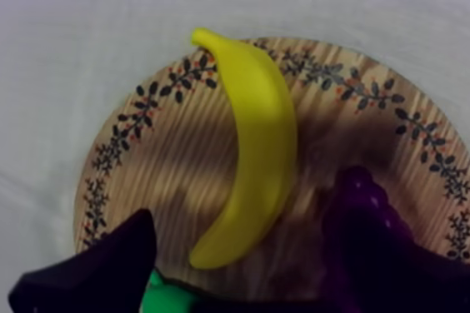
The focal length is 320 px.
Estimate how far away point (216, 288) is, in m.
0.231
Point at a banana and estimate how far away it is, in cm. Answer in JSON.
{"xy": [253, 81], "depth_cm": 18.0}
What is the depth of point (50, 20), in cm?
23.7
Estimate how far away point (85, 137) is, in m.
0.237
